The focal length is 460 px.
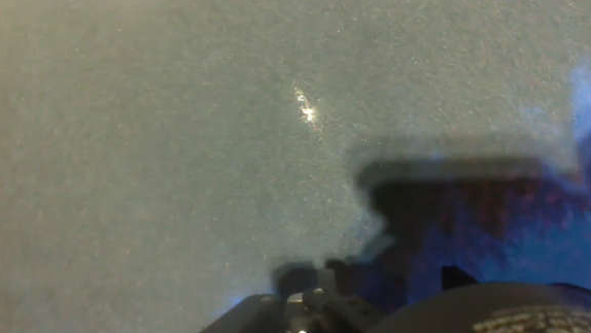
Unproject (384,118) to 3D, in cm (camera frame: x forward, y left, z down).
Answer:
(23.4, -4.5, -2.4)

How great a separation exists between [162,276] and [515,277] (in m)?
0.182

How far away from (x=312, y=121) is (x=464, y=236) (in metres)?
0.097

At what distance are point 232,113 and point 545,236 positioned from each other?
17.0cm

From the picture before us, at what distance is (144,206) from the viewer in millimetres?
247

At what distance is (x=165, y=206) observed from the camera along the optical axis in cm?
24.6

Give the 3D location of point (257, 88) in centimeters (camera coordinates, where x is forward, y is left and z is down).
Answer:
(23.8, 1.9, -4.0)

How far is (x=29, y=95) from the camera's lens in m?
0.247

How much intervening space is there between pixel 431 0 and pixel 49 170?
214 mm

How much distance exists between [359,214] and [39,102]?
17.6 cm

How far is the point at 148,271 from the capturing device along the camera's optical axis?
249mm

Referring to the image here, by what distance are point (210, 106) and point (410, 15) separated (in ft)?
0.360

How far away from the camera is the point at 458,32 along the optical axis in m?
0.228

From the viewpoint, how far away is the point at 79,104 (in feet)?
0.806

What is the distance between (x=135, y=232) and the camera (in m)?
0.248

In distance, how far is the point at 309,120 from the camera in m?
0.237

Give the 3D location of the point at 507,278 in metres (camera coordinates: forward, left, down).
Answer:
(0.234, -0.108, 0.057)

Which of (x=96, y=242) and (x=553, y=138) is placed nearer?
(x=553, y=138)

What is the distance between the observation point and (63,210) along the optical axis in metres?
0.250
